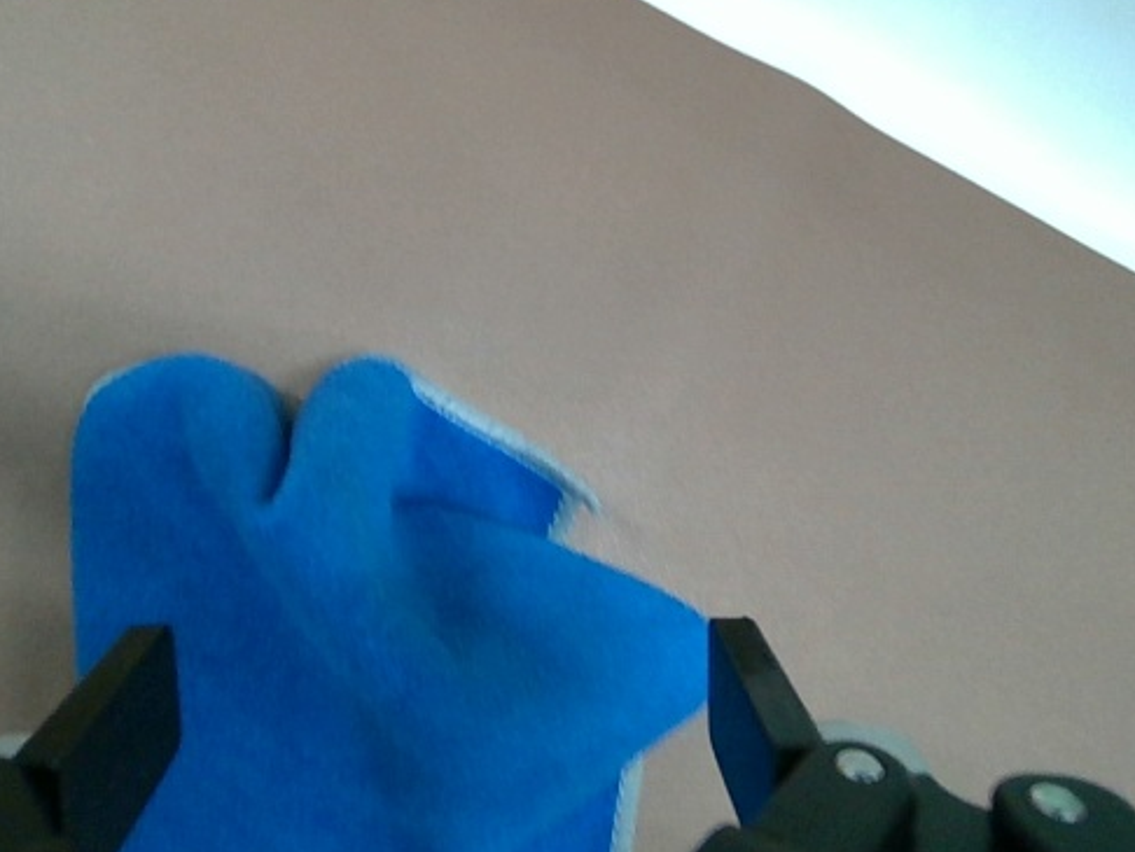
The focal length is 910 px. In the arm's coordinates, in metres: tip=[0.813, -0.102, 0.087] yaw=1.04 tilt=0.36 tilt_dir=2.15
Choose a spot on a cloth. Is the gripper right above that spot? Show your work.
Cloth: pixel (372, 654)
Going straight down, the gripper lands at: (432, 614)
Gap right in the picture ≈ -0.013 m
Gap up in the picture ≈ -0.006 m
Picture right, in the arm's axes = (cos(yaw), sin(yaw)) = (cos(1.04), sin(1.04)) = (0.506, 0.862)
Picture up, in the arm's axes = (-sin(yaw), cos(yaw)) = (-0.862, 0.506)
Move = gap right × picture right + gap up × picture up = -0.013 × (0.506, 0.862) + (-0.006) × (-0.862, 0.506) = (-0.001, -0.014) m
Target = tip + move = (0.813, -0.102) + (-0.001, -0.014) = (0.812, -0.116) m
Distance to move = √((-0.001)² + (-0.014)²) = 0.014 m
Lined up (within 0.02 m)? 0.014 < 0.02, so yes
